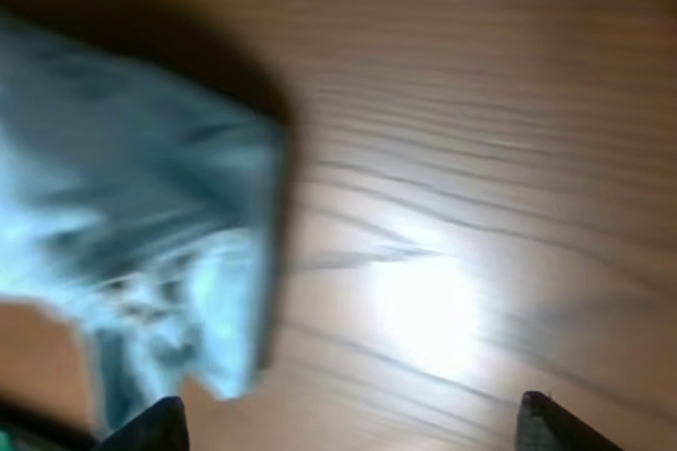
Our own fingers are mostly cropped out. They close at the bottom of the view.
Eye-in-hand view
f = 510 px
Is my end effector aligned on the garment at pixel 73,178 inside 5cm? No
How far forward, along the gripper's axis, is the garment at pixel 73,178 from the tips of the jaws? About 108mm.
